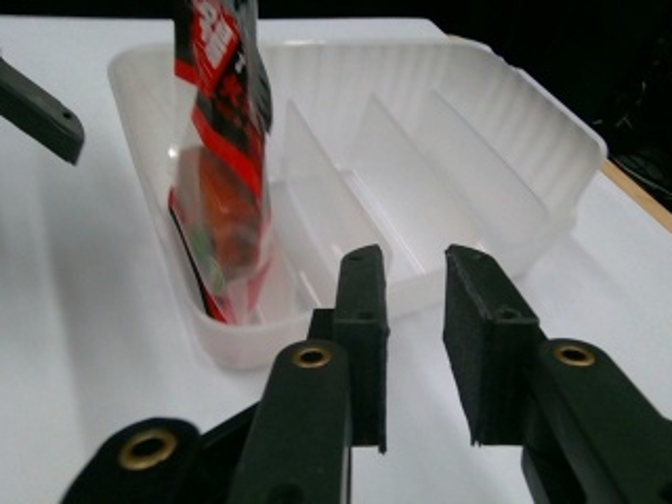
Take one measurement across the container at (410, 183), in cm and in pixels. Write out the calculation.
Actual size ≈ 16.0 cm
Edges: (333, 43), (419, 309)
Apparent size = √((419 - 333)² + (309 - 43)²) = 280 px
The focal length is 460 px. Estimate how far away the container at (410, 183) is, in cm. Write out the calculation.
Distance from the camera = focal length × actual size / apparent size = 460 × 16.0 / 280 = 26.3 cm
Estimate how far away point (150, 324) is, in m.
0.224
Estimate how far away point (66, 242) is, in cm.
24.3
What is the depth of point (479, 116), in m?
0.321
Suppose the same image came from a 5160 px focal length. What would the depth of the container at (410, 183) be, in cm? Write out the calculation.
Distance from the camera = focal length × actual size / apparent size = 5160 × 16.0 / 280 = 294.9 cm
